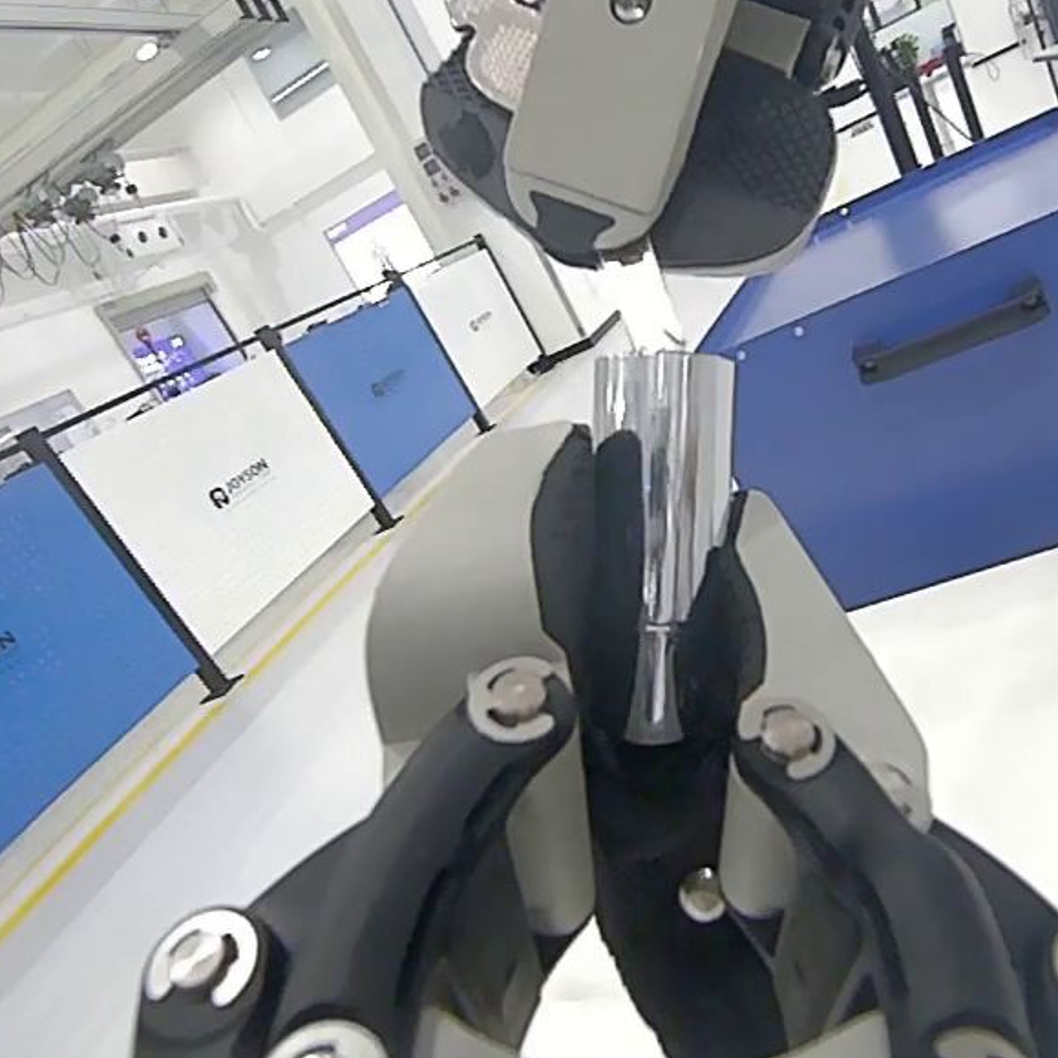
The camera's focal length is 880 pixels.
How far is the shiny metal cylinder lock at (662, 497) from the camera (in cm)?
11.4
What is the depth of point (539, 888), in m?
0.087
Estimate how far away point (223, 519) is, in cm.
375.2
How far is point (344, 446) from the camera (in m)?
4.577
